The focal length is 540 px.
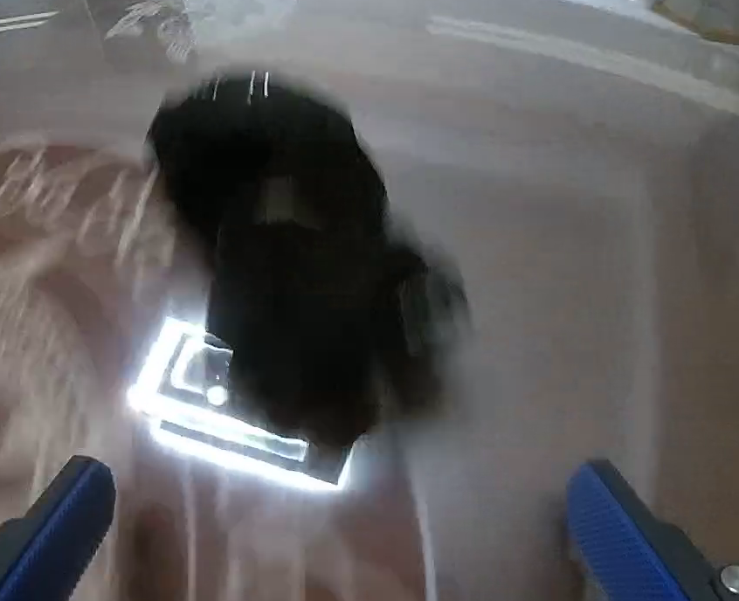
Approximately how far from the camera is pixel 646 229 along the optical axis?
0.16 m

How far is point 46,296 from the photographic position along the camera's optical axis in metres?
0.15

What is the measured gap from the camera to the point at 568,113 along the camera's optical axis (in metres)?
0.20

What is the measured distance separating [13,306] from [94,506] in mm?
93

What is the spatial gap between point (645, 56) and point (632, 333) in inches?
6.96

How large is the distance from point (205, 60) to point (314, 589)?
0.22m

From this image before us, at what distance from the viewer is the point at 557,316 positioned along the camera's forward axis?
0.14 metres

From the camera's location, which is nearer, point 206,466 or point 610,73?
point 206,466

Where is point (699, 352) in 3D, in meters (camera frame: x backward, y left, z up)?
(-0.137, -0.098, -0.015)

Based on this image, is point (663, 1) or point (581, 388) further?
point (663, 1)

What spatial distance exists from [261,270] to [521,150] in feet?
0.38

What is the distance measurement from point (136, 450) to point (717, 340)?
16.8 cm

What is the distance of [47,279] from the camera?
152 millimetres

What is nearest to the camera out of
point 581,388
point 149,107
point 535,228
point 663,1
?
point 581,388

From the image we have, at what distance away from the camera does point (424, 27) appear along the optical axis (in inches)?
9.29

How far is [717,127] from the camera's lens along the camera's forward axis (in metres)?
0.20

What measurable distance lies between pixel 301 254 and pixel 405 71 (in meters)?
0.14

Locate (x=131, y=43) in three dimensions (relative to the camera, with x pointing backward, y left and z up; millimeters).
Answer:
(-239, 123, 136)

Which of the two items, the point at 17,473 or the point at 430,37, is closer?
the point at 17,473

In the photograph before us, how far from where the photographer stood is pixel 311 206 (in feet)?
0.38

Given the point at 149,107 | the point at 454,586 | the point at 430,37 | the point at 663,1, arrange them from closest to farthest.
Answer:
the point at 454,586
the point at 149,107
the point at 430,37
the point at 663,1

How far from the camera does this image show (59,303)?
14.7 cm

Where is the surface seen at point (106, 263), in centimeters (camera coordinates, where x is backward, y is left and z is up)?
(-15.6, 8.4, 1.2)
